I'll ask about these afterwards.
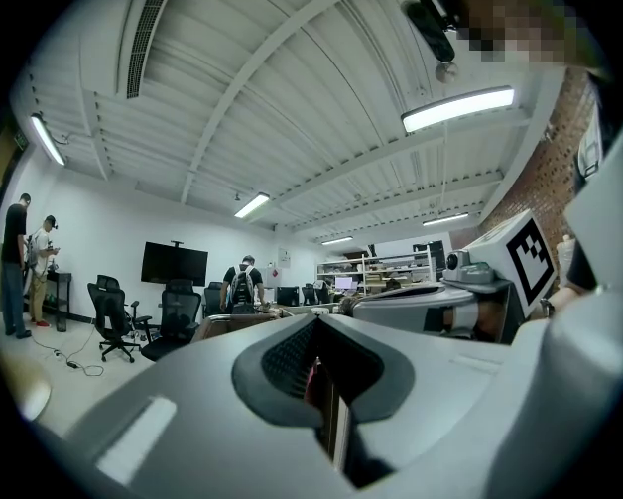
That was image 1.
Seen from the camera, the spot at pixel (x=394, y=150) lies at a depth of 5.8 ft.
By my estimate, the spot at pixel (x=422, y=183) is 8.7 ft from the camera.
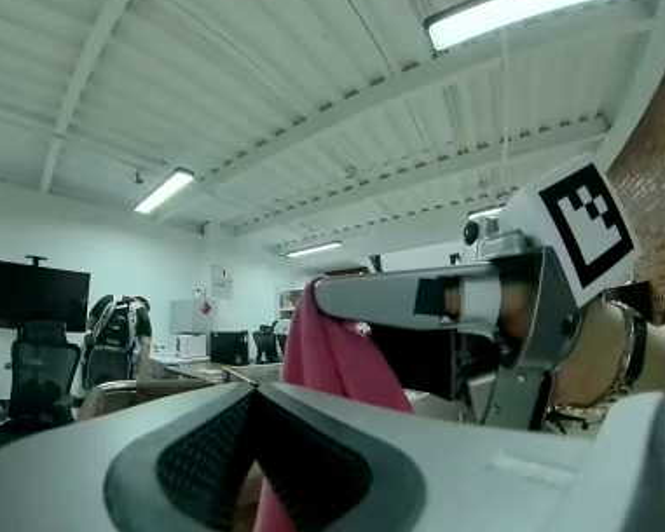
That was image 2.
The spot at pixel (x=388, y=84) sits 6.9 ft from the camera.
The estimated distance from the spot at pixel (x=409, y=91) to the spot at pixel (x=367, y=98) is 1.3 ft.
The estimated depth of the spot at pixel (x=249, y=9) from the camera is 4.1 ft.
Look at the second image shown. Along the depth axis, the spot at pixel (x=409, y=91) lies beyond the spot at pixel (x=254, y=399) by 6.4 ft.
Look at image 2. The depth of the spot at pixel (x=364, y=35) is 5.4 ft.
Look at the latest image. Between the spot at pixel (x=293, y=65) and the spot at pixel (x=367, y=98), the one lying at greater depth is the spot at pixel (x=367, y=98).
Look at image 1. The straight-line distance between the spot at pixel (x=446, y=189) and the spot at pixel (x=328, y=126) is 10.0 ft.
